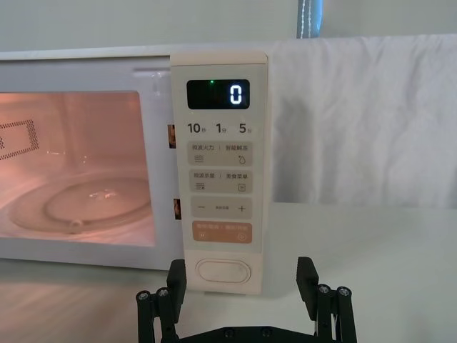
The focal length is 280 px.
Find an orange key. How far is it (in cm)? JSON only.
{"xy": [222, 231], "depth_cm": 28.0}
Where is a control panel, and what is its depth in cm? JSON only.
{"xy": [219, 172], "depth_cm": 26.0}
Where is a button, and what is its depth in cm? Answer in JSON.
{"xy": [222, 270], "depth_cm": 29.5}
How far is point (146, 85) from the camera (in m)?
0.242
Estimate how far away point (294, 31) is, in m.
0.671
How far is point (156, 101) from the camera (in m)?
0.246
